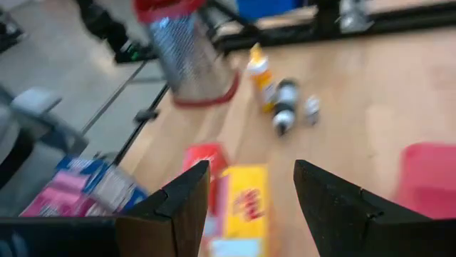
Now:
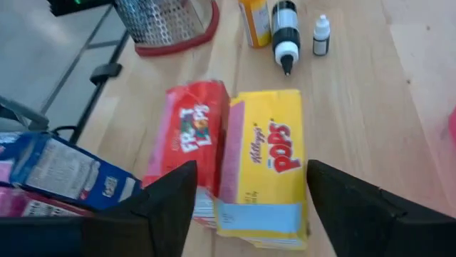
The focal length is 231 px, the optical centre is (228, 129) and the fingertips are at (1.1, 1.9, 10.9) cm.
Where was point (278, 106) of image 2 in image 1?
[253, 177]
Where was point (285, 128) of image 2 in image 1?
[257, 190]
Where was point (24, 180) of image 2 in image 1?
[90, 192]
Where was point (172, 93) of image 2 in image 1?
[189, 150]
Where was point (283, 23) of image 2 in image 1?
[283, 98]
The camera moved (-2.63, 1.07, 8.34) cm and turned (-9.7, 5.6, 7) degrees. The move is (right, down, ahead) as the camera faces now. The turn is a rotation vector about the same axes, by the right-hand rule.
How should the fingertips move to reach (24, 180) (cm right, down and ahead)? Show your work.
Same point in image 1: (90, 192)
Lens distortion: small
Corrected for the turn = (90, 192) rotated by (9.7, -5.6, -7) degrees = (70, 172)
Parallax in x = 70 − 24 = 46 px
Pixels from centre = 70 − 228 = -158 px
Depth = (focal length × move right − pixels from centre × move ahead) / parallax = (231 × (-2.63) − (-158) × 8.34) / 46 = (-607.53 − (-1317.72)) / 46 = 710.19 / 46 = 15.4 cm
Right of the camera ≈ -13.8 cm
Down from the camera ≈ 3.4 cm
From the fingertips = (right, down, depth) − fingertips = (-13.8, 3.4, 15.4) − (1.1, 1.9, 10.9) = (-14.9, 1.5, 4.5) cm
Between the fingers? no
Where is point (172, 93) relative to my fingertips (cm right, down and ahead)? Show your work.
Same point in image 1: (189, 150)
Lens distortion: small
Corrected for the turn = (189, 150) rotated by (9.7, -5.6, -7) degrees = (166, 117)
Parallax in y = 117 − 93 = 24 px
Pixels from centre = 117 − 129 = -12 px
Depth = (focal length × move down − pixels from centre × move ahead) / parallax = (231 × 1.07 − (-12) × 8.34) / 24 = (247.17 − (-100.08)) / 24 = 347.25 / 24 = 14.5 cm
Right of the camera = (x − centre x) × depth / focal length = (172 − 228) × 14.5 / 231 = -3.5 cm
Down from the camera = (y − centre y) × depth / focal length = (93 − 129) × 14.5 / 231 = -2.3 cm
From the fingertips = (right, down, depth) − fingertips = (-3.5, -2.3, 14.5) − (1.1, 1.9, 10.9) = (-4.6, -4.2, 3.6) cm
Between the fingers? no
